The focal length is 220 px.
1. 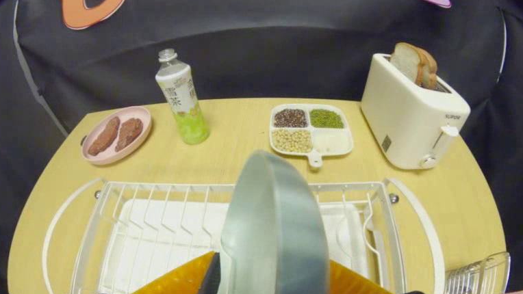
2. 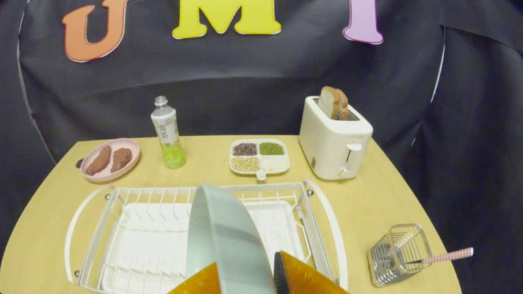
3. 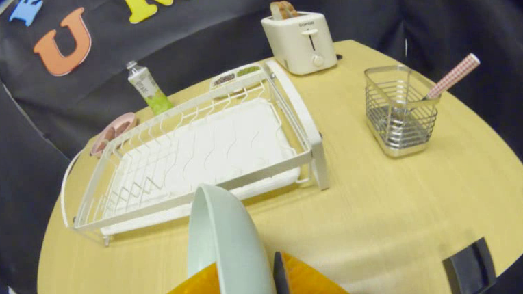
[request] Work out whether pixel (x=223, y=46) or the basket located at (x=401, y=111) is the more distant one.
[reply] pixel (x=223, y=46)
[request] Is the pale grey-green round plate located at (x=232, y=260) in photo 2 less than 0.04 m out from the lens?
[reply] no
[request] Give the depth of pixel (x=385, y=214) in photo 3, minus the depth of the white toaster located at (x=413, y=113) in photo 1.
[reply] -0.084 m
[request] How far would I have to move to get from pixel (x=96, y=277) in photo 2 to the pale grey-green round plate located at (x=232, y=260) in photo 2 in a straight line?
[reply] 0.388 m
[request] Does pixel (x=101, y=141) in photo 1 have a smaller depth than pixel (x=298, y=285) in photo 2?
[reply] no
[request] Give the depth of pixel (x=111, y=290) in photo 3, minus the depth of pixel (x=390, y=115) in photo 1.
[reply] -0.149 m
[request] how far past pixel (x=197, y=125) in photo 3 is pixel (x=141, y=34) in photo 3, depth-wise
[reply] 0.147 m
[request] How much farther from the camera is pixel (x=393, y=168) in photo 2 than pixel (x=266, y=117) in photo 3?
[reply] 0.200 m
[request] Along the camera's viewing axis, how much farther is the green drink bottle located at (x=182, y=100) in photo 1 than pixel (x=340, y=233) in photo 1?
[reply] 0.090 m
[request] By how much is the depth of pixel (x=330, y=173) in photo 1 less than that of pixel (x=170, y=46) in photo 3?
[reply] 0.287 m
